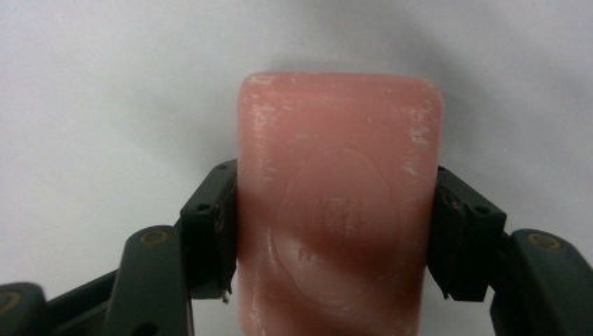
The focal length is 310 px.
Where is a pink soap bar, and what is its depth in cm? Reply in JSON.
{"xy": [340, 129], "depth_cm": 6.7}
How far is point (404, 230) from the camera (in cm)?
7.0
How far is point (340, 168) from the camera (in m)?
0.068
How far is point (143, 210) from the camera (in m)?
0.113
